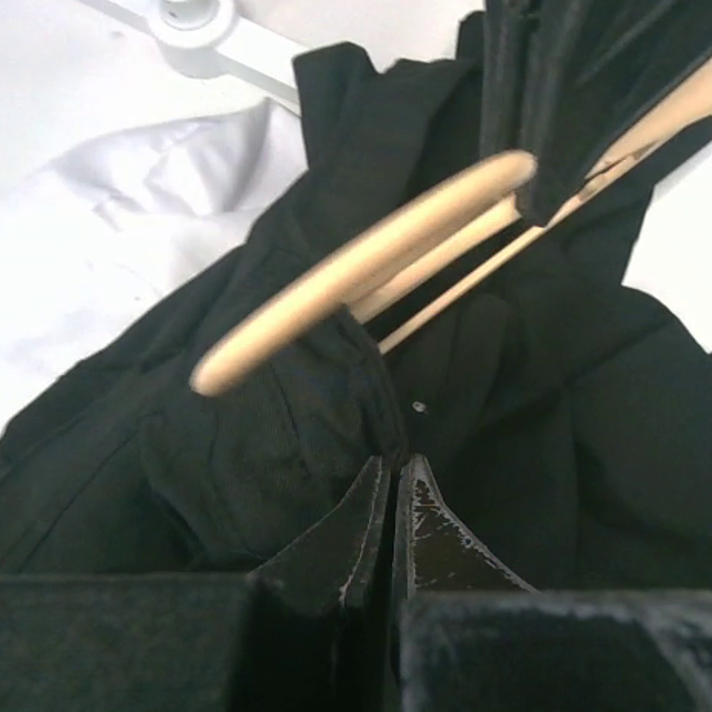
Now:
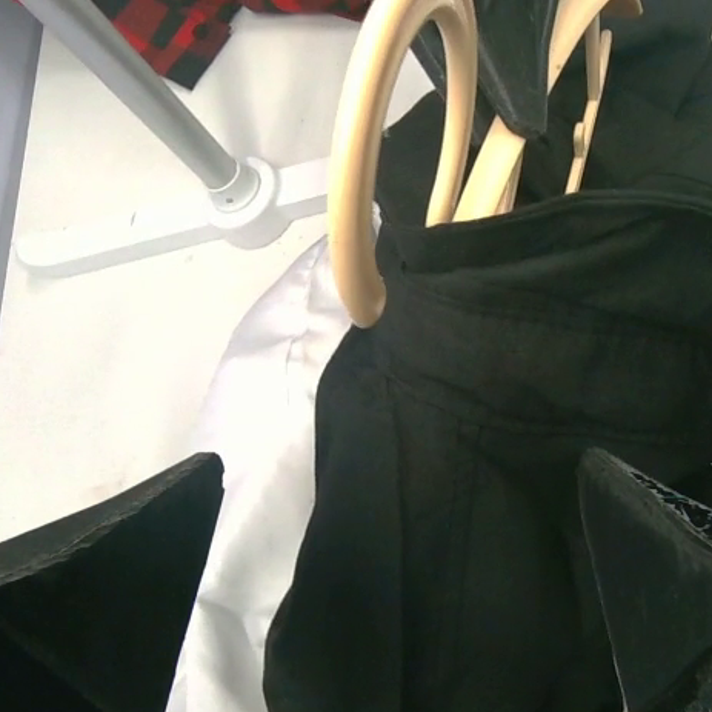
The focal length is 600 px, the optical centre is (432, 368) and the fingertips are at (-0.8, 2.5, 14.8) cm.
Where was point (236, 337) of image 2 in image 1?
[74, 151]
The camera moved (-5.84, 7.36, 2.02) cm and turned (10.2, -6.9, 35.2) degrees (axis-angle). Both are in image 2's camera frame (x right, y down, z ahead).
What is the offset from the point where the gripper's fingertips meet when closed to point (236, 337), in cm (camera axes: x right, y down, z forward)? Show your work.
In image 1: (74, 151)
Lens distortion: small
Corrected for the turn = (74, 151) rotated by (-10.2, 6.9, -35.2) degrees = (144, 471)
Parallax in y = 471 - 337 = 134 px
Pixels from centre = 471 - 368 = 103 px
Depth = (focal length * move down - pixels from centre * move ahead) / parallax = (600 * 7.36 - 103 * 2.02) / 134 = (4416 - 208.06) / 134 = 4207.94 / 134 = 31.4 cm
Right of the camera = (x - centre x) * depth / focal length = (236 - 432) * 31.4 / 600 = -10.3 cm
Down from the camera = (y - centre y) * depth / focal length = (337 - 368) * 31.4 / 600 = -1.6 cm
Offset = (right, down, depth) - fingertips = (-10.3, -1.6, 31.4) - (-0.8, 2.5, 14.8) = (-9.5, -4.1, 16.6) cm
If I closed now, would that point be between the fingertips? no
